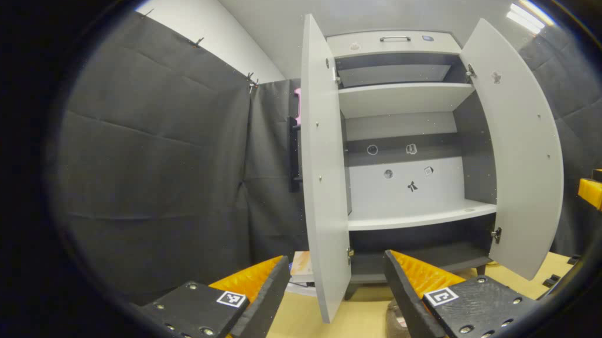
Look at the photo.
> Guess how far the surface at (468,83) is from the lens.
~390 mm
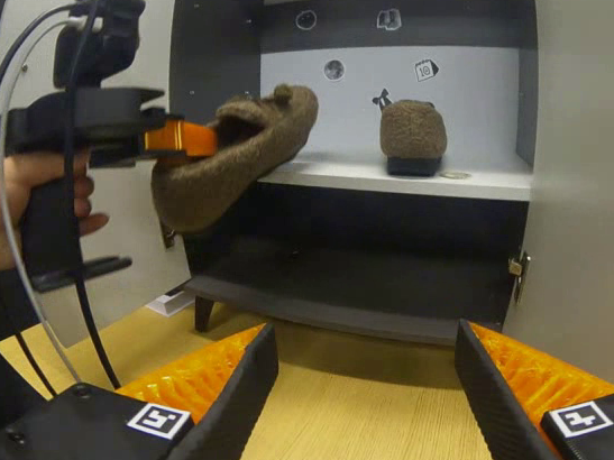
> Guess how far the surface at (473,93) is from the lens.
~508 mm
